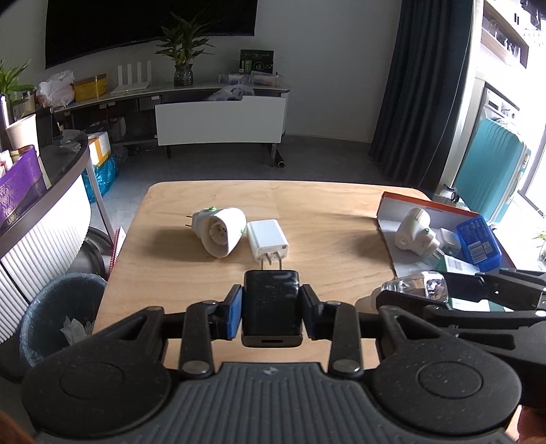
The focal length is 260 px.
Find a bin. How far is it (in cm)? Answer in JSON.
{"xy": [72, 295], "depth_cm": 38.5}
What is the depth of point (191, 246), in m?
0.32
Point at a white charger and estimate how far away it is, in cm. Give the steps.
Location: (268, 241)
Opposite edges: (251, 249), (286, 239)
Apparent span = √((286 − 251)² + (249 − 239)²) = 36 px
Real span ≈ 4.3 cm
Distance from the camera = focal length × real span ÷ apparent span = 260 × 4.3 ÷ 36 = 31.1 cm
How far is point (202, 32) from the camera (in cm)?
101.5
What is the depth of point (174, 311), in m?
0.24
